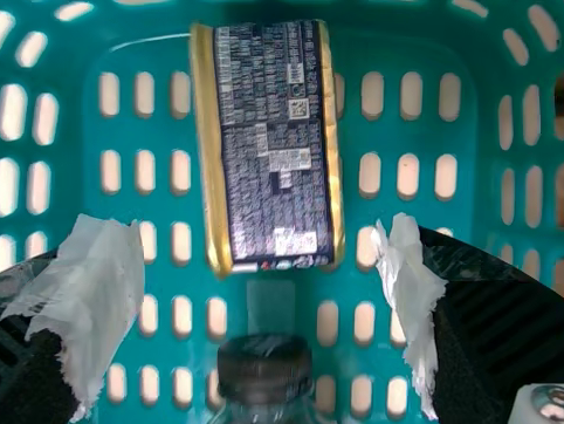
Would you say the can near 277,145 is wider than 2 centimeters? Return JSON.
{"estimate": true}

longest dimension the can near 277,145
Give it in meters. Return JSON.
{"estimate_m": 0.092}

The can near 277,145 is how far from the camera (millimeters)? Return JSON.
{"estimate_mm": 173}

